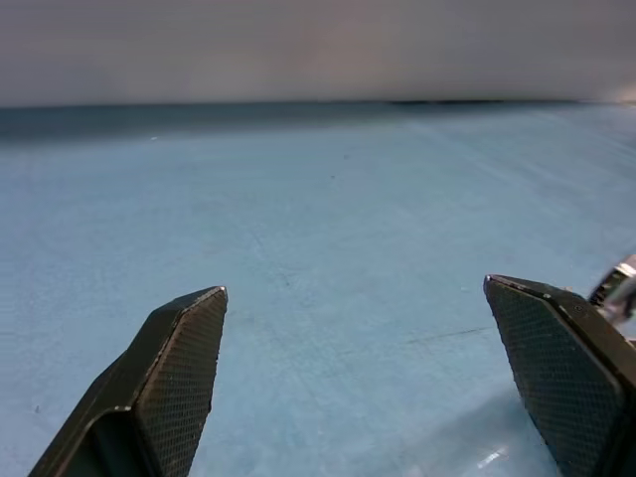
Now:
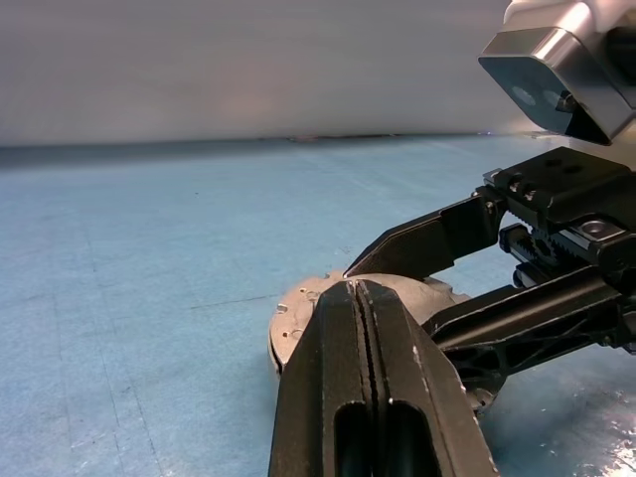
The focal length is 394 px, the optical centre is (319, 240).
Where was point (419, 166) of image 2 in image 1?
[539, 148]
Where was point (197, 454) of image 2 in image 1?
out of view
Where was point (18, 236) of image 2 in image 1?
[186, 230]
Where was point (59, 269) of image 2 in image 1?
[252, 281]
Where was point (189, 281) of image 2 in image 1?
[391, 304]
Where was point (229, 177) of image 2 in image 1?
[356, 154]
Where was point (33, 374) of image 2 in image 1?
[300, 427]
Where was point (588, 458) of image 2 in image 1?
out of view
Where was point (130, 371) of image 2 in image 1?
[395, 428]
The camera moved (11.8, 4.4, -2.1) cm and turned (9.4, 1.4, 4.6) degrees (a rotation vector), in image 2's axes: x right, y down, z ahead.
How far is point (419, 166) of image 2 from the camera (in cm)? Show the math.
Same point in image 1: (539, 148)
Lens distortion: small
Corrected for the turn = (539, 148) rotated by (-9.4, -1.4, -4.6) degrees = (516, 199)
Shift in x = 516 - 419 = 97 px
Pixels from centre = 516 - 319 = 197 px
Depth = (focal length * move right - pixels from centre * move ahead) / shift = (394 * 11.8 - 197 * (-2.1)) / 97 = (4649.2 - (-413.7)) / 97 = 5062.9 / 97 = 52.2 cm
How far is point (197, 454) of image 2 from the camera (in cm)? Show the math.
Same point in image 1: out of view, so can't triangulate
Depth by eye ≈ 14.0 cm
